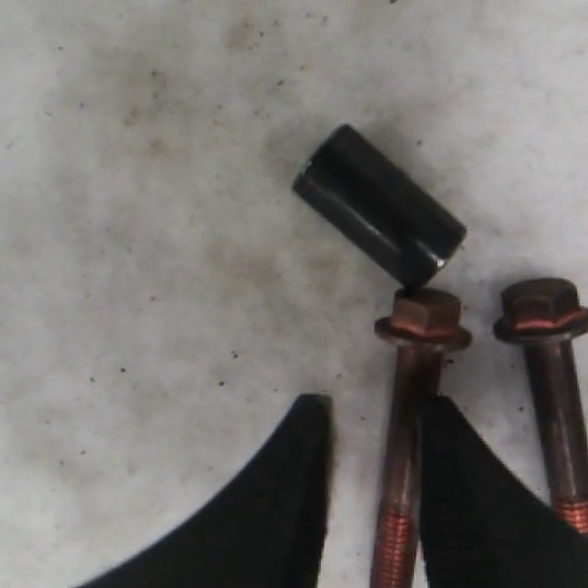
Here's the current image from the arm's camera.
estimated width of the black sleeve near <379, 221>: 1.8 centimetres
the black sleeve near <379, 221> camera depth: 12.1 centimetres
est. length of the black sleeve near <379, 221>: 3.5 centimetres
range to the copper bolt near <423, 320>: 12.2 centimetres
